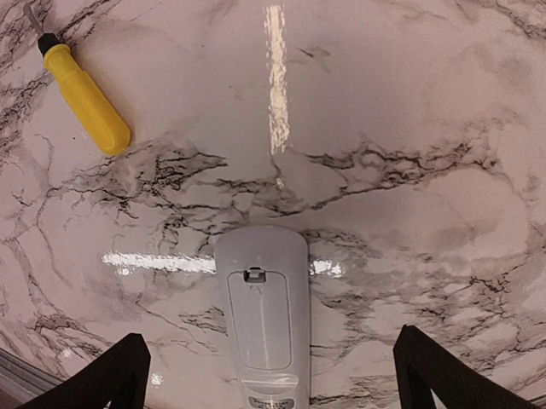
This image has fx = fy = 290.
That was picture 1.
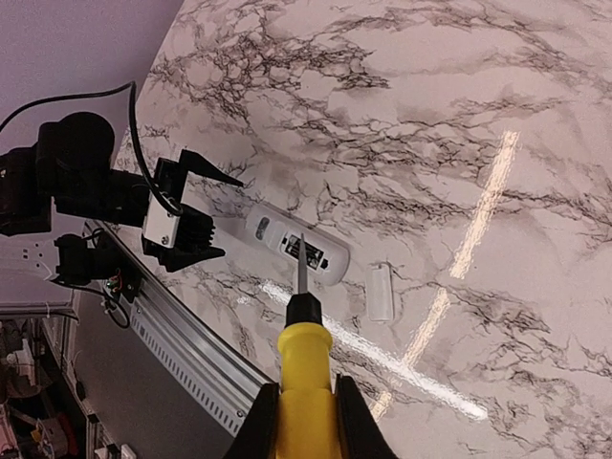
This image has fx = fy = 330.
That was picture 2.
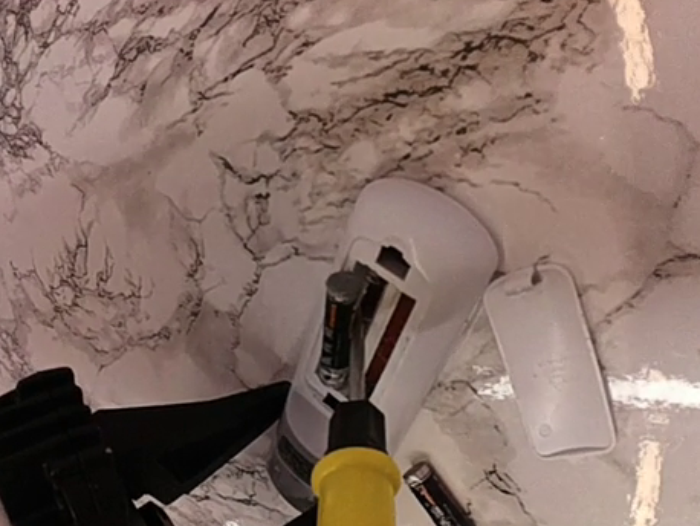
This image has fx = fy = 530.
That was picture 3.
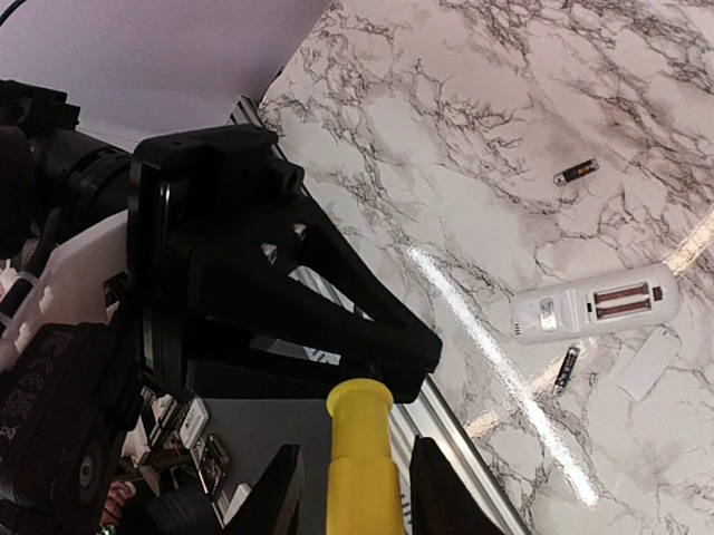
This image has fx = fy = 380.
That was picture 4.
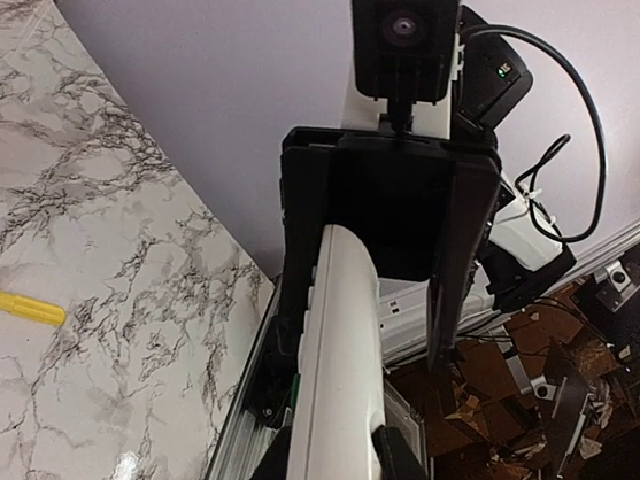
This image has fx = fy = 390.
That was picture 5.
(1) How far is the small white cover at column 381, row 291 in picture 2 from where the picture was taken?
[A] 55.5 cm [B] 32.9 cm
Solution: [B] 32.9 cm
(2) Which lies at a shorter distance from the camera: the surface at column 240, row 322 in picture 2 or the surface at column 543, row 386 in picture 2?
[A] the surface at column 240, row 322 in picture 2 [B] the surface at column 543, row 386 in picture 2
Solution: [B] the surface at column 543, row 386 in picture 2
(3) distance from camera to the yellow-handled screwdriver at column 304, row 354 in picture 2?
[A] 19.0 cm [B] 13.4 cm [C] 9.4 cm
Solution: [C] 9.4 cm
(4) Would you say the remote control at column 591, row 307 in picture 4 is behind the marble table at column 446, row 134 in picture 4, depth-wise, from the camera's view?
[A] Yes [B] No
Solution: [B] No
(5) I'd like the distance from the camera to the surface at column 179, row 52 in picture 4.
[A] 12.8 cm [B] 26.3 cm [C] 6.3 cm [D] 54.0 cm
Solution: [D] 54.0 cm
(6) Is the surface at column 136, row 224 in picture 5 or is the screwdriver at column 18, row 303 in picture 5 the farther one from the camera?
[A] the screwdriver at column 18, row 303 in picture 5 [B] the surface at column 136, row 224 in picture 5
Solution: [B] the surface at column 136, row 224 in picture 5
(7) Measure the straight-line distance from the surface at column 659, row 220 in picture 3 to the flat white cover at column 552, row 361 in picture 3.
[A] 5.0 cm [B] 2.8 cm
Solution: [A] 5.0 cm
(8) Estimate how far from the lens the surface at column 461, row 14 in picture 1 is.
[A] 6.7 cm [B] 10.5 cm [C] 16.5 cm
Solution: [B] 10.5 cm
